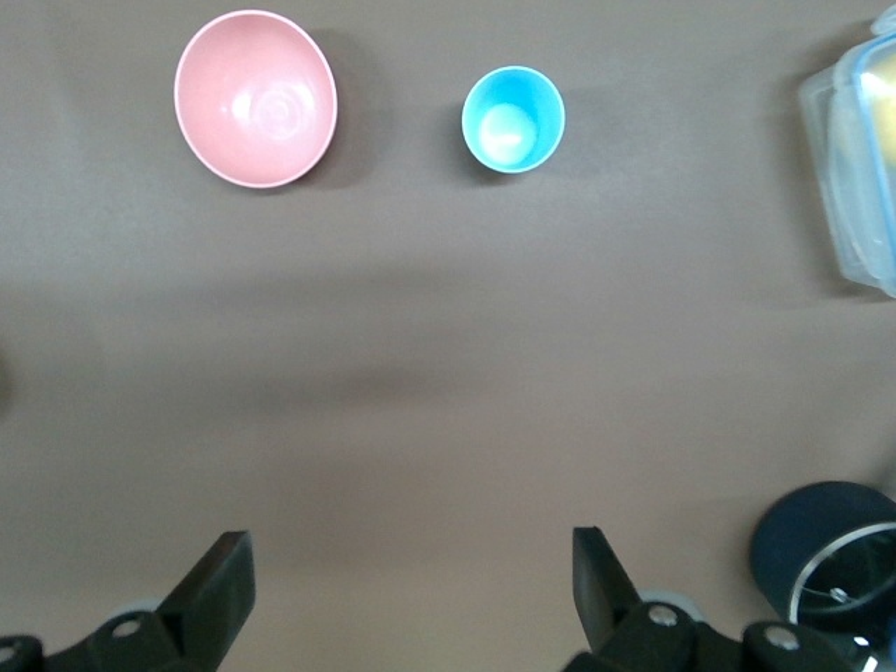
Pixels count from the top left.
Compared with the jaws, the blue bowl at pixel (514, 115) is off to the right.
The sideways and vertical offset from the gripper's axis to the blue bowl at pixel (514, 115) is 2.7 inches to the right and 8.6 inches up.
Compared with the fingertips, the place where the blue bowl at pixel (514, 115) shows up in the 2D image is higher.
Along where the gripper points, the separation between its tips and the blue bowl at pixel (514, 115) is 13.4 inches.
